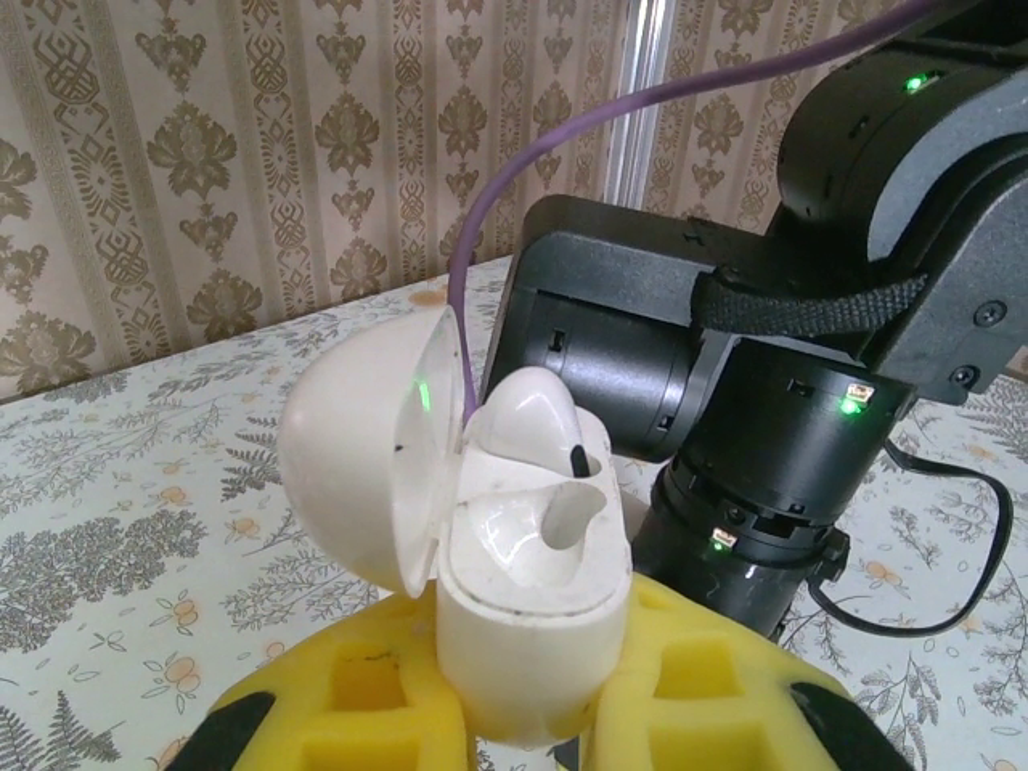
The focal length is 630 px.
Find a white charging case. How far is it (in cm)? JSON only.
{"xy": [383, 456], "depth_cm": 5.5}
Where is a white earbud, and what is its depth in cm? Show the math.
Pixel: (526, 421)
Endpoints: (485, 402), (580, 429)
Apparent span = √((580 - 485)² + (429 - 402)²) = 99 px
Actual span ≈ 1.3 cm
Depth = focal length · actual span / apparent span = 630 · 1.3 / 99 = 8.3 cm
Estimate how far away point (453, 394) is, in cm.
8.7
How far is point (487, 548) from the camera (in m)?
0.065
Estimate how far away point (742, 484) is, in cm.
18.6
